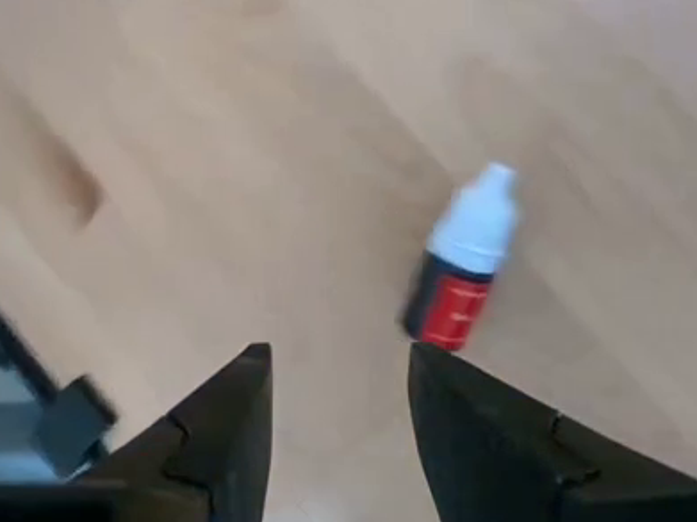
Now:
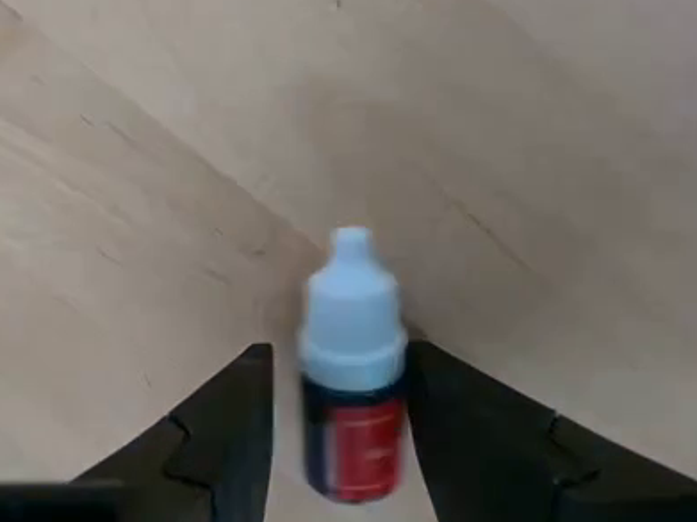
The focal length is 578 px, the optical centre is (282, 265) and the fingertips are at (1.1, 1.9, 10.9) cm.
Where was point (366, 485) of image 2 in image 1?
[444, 337]
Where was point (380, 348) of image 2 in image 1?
[493, 249]
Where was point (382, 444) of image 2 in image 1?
[466, 312]
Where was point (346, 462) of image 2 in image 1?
[437, 316]
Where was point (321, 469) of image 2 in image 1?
[417, 315]
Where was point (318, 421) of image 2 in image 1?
[428, 282]
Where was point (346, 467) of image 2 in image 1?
[435, 319]
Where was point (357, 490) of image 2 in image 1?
[436, 338]
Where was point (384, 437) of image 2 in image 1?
[470, 308]
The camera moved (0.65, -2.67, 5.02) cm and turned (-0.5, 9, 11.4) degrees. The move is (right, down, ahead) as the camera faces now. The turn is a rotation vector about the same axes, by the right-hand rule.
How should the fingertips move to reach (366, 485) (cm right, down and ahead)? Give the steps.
In image 1: (444, 337)
Lens distortion: small
Corrected for the turn = (444, 337) rotated by (0.5, -9, -11.4) degrees = (360, 306)
Parallax in y = 306 - 485 = -179 px
Pixels from centre = 306 - 265 = 41 px
Depth = (focal length · move down - pixels from centre · move ahead) / parallax = (578 · (-2.67) - 41 · 5.02) / (-179) = (-1543.26 - 205.82) / (-179) = -1749.08 / (-179) = 9.8 cm
Right of the camera = (x - centre x) · depth / focal length = (366 - 282) · 9.8 / 578 = 1.4 cm
Down from the camera = (y - centre y) · depth / focal length = (485 - 265) · 9.8 / 578 = 3.7 cm
Offset = (right, down, depth) - fingertips = (1.4, 3.7, 9.8) - (1.1, 1.9, 10.9) = (0.3, 1.8, -1.1) cm
Would the fingertips close on that exact spot? maybe
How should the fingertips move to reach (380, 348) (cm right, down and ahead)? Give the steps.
In image 1: (493, 249)
Lens distortion: small
Corrected for the turn = (493, 249) rotated by (0.5, -9, -11.4) degrees = (388, 214)
Parallax in y = 214 - 348 = -134 px
Pixels from centre = 214 - 265 = -51 px
Depth = (focal length · move down - pixels from centre · move ahead) / parallax = (578 · (-2.67) - (-51) · 5.02) / (-134) = (-1543.26 - (-256.02)) / (-134) = -1287.24 / (-134) = 9.6 cm
Right of the camera = (x - centre x) · depth / focal length = (380 - 282) · 9.6 / 578 = 1.6 cm
Down from the camera = (y - centre y) · depth / focal length = (348 - 265) · 9.6 / 578 = 1.4 cm
Offset = (right, down, depth) - fingertips = (1.6, 1.4, 9.6) - (1.1, 1.9, 10.9) = (0.5, -0.5, -1.3) cm
Would the fingertips close on that exact spot? yes
